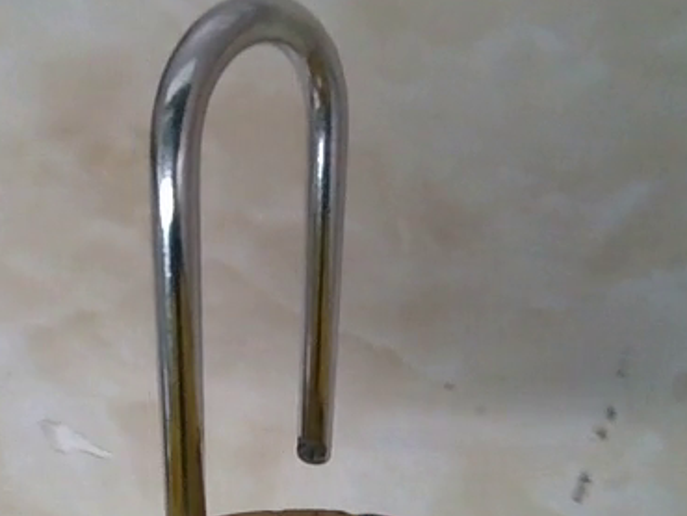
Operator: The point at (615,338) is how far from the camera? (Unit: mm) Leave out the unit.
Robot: 153
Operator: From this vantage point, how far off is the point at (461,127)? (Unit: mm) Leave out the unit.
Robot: 158
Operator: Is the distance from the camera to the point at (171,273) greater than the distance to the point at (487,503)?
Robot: No.
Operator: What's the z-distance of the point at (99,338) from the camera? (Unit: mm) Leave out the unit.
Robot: 164
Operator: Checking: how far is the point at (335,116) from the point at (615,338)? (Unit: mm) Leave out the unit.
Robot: 86
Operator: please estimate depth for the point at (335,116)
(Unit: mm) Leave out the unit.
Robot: 97
